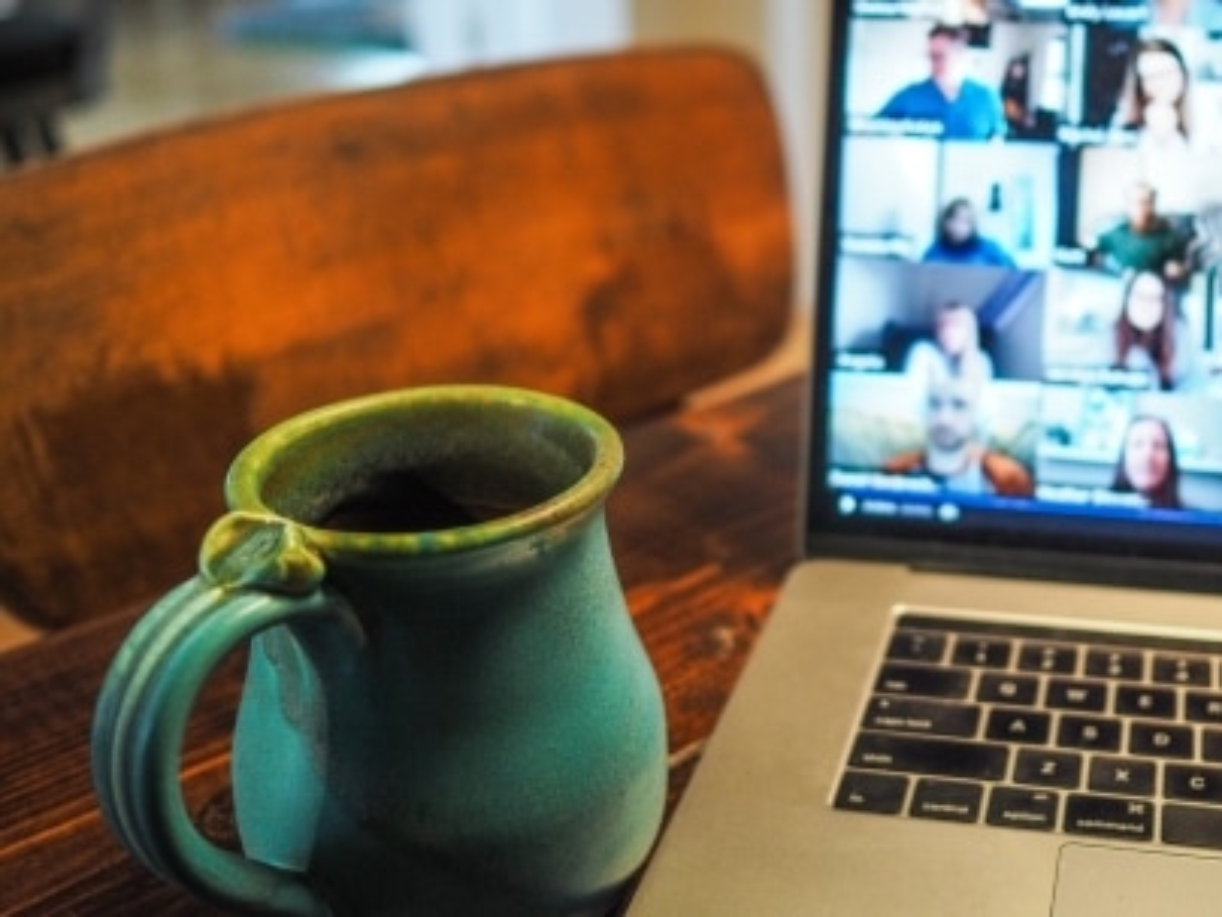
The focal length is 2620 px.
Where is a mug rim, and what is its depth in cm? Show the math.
Pixel: (431, 540)
Edges: (225, 479), (621, 464)
Span in pixels = √((621 - 225)² + (479 - 464)²) = 396 px
Real span ≈ 8.4 cm
Distance = focal length · real span / span in pixels = 2620 · 8.4 / 396 = 55.6 cm
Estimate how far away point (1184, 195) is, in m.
0.71
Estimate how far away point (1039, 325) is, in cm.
72.0
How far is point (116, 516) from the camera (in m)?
0.88
